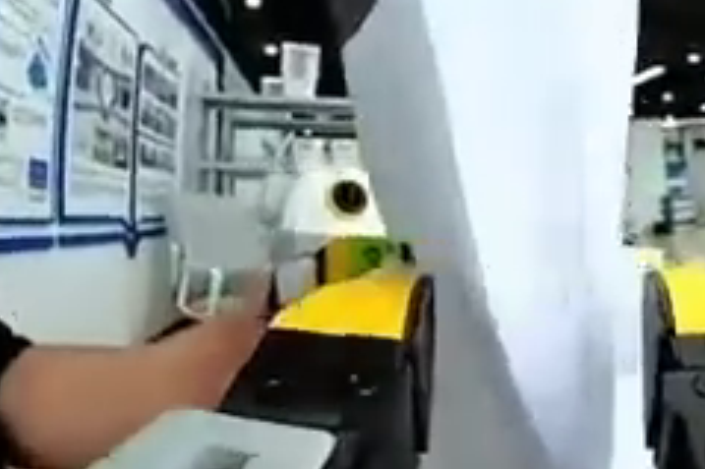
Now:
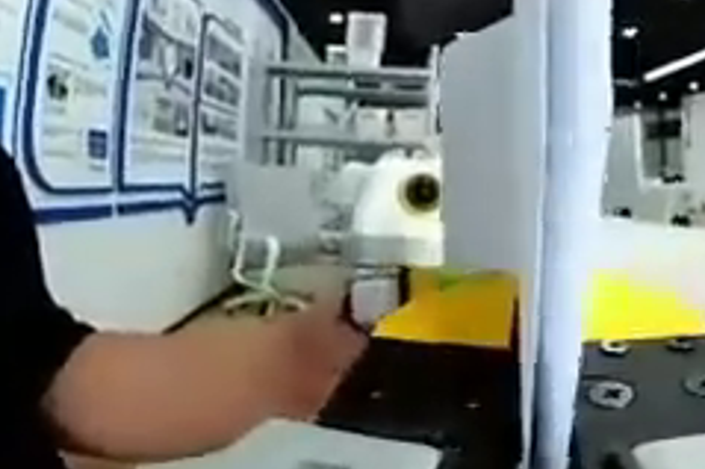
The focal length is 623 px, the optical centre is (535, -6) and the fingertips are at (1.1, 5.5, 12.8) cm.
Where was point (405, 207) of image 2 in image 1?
[334, 211]
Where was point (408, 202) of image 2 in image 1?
[336, 206]
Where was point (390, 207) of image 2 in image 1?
[319, 210]
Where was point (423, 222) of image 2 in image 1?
[352, 224]
